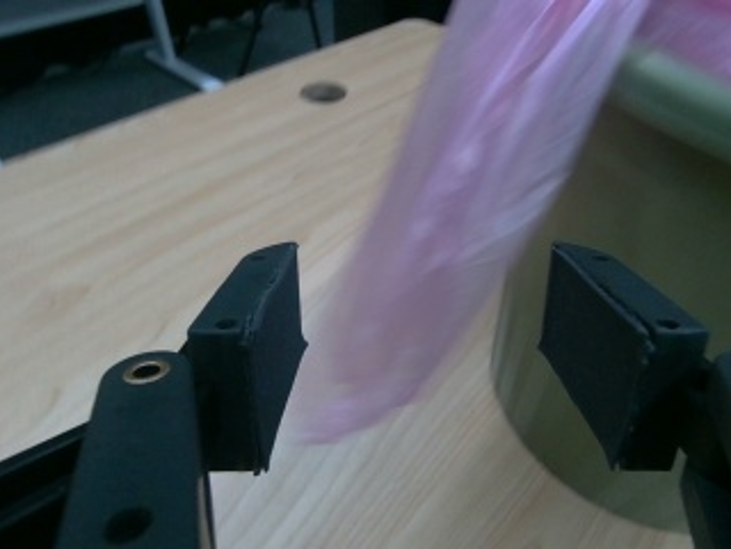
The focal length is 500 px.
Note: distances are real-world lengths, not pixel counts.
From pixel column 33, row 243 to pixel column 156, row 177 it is 10.2 cm.
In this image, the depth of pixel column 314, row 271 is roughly 33.7 cm.
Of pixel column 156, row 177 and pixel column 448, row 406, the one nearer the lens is pixel column 448, row 406.
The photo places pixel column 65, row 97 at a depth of 184.5 cm.
